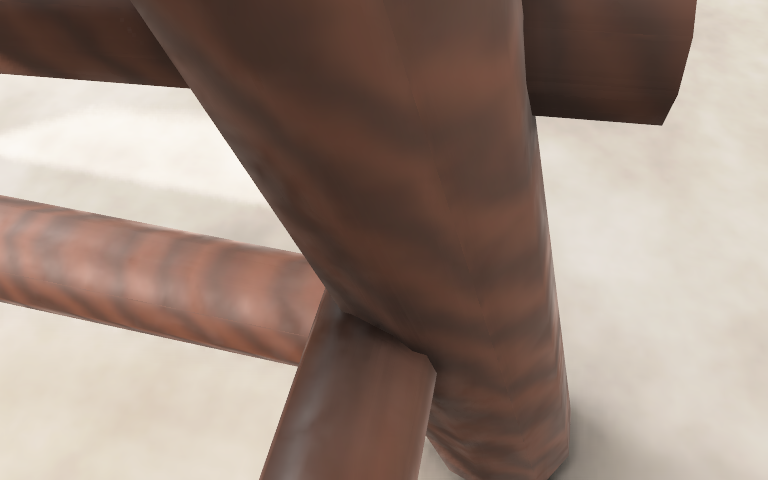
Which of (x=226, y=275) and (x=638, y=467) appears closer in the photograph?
(x=226, y=275)

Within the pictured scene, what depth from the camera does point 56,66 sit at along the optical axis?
22.3 centimetres

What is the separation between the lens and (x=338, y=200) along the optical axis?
0.16 metres

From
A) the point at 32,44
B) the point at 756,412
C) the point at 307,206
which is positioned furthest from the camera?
the point at 756,412

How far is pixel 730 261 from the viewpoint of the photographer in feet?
1.71

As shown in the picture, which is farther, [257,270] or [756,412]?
[756,412]

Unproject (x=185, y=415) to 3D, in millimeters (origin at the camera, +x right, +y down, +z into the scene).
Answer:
(-137, 121, 421)

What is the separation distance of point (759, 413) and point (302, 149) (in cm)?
43.1

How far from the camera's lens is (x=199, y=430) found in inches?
16.31

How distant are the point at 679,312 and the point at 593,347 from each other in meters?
0.08

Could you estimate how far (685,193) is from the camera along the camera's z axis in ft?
1.87

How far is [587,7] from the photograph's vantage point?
0.563ft

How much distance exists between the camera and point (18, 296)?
38.0 centimetres

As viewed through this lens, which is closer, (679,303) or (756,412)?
(756,412)

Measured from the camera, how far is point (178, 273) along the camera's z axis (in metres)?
0.36

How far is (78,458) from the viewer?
0.40m

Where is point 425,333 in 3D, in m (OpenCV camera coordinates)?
(0.015, 0.034, 0.222)

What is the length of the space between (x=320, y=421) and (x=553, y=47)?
140mm

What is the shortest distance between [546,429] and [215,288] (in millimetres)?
204

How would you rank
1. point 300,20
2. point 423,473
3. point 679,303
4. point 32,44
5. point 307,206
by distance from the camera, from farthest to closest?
point 679,303 > point 423,473 > point 32,44 > point 307,206 > point 300,20

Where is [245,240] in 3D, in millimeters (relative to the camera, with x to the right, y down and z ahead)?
(-119, 0, 520)

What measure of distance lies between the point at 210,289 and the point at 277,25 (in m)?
0.26
